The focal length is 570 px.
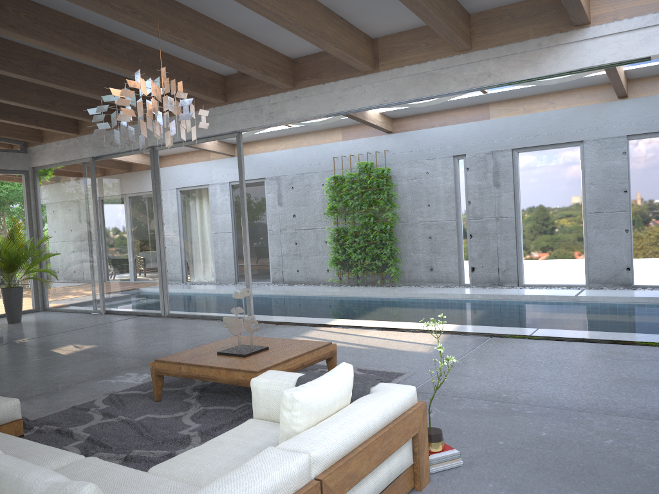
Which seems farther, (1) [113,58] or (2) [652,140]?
(2) [652,140]

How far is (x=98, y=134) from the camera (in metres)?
3.95

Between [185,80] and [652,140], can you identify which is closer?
[185,80]

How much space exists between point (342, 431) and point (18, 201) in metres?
10.3

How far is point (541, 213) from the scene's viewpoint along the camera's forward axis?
396 inches

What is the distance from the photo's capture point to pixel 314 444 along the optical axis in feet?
7.16

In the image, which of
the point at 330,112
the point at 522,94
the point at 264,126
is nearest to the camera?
the point at 330,112

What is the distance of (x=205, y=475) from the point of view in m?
2.49

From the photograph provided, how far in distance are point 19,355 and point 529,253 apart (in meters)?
8.12

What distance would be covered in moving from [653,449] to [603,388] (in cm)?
115

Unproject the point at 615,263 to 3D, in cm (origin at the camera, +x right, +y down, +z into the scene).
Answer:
(472, 27, 941)

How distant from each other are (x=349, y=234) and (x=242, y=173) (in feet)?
13.3

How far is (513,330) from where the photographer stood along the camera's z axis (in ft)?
21.5

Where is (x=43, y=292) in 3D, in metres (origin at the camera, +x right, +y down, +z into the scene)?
(-5.47, 0.88, 10.91)

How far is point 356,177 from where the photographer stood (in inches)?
460

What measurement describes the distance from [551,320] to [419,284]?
410cm

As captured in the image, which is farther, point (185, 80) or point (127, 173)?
point (127, 173)

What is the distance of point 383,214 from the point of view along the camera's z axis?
37.2ft

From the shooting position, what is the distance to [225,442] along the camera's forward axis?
111 inches

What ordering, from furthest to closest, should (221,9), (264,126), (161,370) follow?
(264,126)
(221,9)
(161,370)

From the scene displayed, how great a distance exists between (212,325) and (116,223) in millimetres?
2991

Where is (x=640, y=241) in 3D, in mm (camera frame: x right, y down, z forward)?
(5040, -89, 9264)

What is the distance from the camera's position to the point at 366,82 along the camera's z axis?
6.85m
